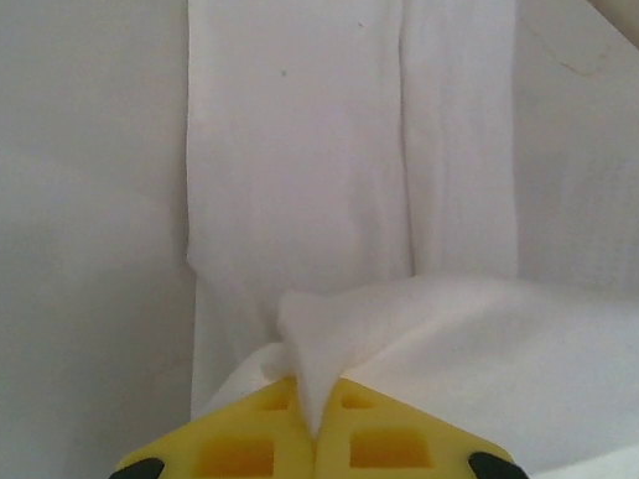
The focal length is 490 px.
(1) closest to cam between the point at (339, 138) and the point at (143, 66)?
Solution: the point at (143, 66)
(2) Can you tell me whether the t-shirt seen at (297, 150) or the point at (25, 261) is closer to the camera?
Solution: the point at (25, 261)
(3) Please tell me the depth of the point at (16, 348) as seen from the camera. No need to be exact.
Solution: 7 inches
